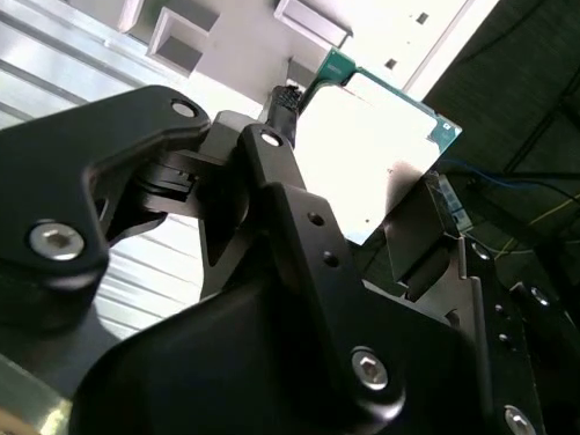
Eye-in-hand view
Q1. how far behind the spot at pixel (274,142), depth-wise, is the spot at pixel (2,60)? A rough figure will do.
A1. 27 cm

Q2. What's the distance to the spot at pixel (372,94) from the camera position? A rough figure will do.
A2. 13 cm

Q3. How far away from the viewer does the spot at pixel (499,174) sit? A rough figure will do.
A3. 126 cm

Q4. Compute the depth of the spot at pixel (528,299) in camera coordinates. A rough figure will do.
A4. 12 cm

Q5. I want the one farther from the camera, the spot at pixel (533,10) or the spot at pixel (222,336).
A5. The spot at pixel (533,10)

Q6. Could you tell me how far apart the spot at pixel (222,336) and the spot at pixel (528,299) really are? A rough figure will do.
A6. 9 cm

